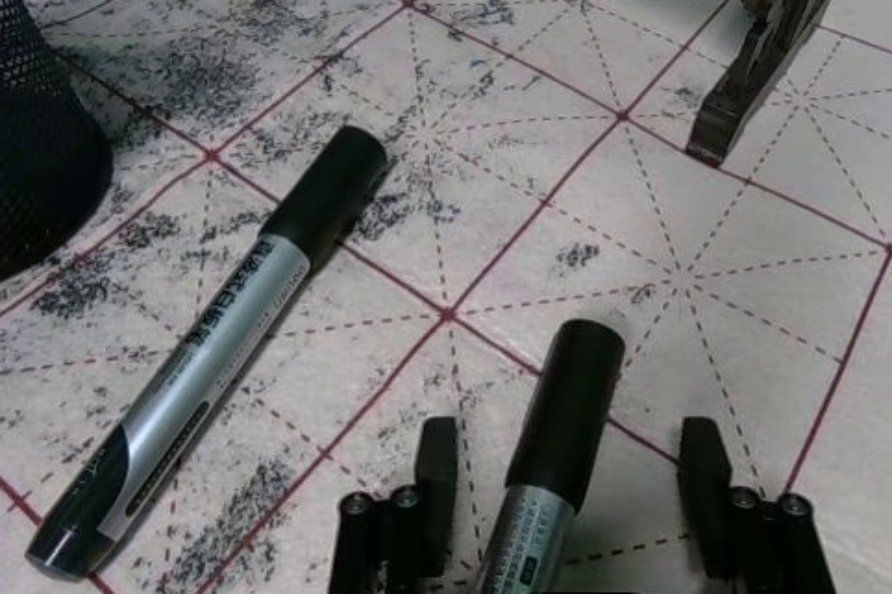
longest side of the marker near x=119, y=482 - 13.6 cm.
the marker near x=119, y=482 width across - 1.6 cm.
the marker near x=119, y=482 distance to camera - 16.2 cm.
